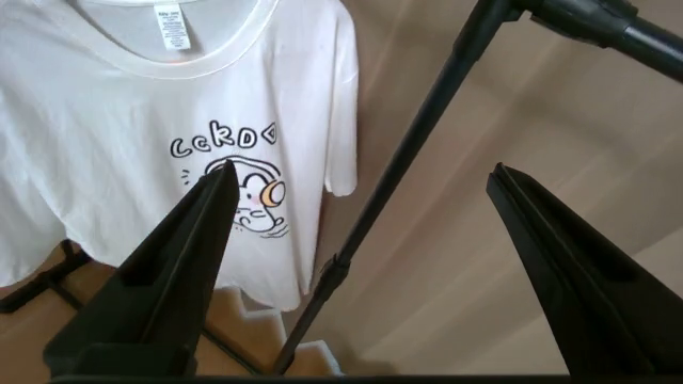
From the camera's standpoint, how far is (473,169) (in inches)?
21.35

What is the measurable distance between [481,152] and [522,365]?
45.5 centimetres

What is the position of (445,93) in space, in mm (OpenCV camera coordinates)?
(83, -78, 266)

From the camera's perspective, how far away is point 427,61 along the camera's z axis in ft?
1.59

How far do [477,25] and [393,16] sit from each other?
28.7cm

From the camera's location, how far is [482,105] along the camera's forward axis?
1.554 feet

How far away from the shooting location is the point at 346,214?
0.74 metres

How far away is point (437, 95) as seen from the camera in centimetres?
27.0

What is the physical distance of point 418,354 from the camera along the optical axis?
34.22 inches

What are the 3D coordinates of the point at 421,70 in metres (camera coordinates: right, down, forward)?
(0.119, -0.179, 0.497)

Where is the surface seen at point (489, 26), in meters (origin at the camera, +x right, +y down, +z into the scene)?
(0.099, -0.111, 0.225)

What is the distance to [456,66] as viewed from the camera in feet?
0.82

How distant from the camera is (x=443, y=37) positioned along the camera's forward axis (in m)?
0.46

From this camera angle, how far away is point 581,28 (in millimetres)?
199
